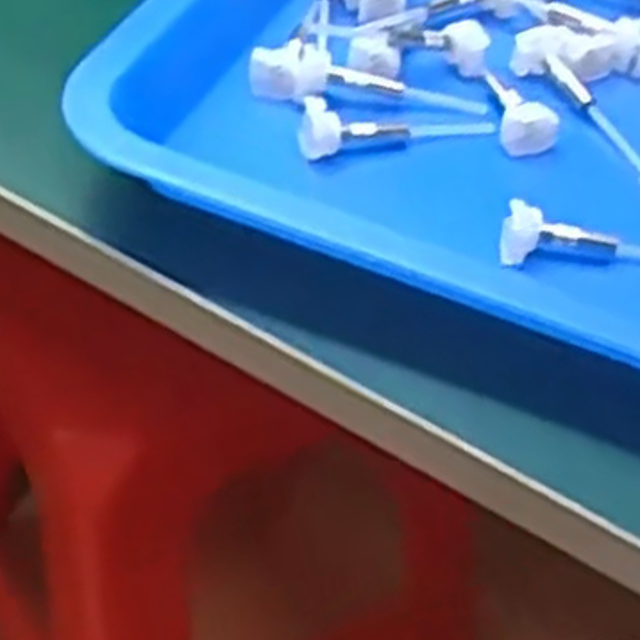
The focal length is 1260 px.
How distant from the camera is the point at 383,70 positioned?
0.441 meters

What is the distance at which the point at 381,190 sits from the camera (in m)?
0.411

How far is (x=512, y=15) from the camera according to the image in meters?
0.474

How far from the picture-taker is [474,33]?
44.3cm

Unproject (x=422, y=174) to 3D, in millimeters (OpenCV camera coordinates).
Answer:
(34, -48, 418)

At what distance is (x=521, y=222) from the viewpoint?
0.385 m

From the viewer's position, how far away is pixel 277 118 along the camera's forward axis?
429mm

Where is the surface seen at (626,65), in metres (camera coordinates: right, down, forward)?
(0.111, -0.092, 0.453)

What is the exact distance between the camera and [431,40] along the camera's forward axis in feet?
1.452

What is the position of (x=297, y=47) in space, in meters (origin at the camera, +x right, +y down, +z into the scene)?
(-0.007, -0.093, 0.434)

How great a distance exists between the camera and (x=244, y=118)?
42.6 centimetres

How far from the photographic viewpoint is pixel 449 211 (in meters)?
0.407
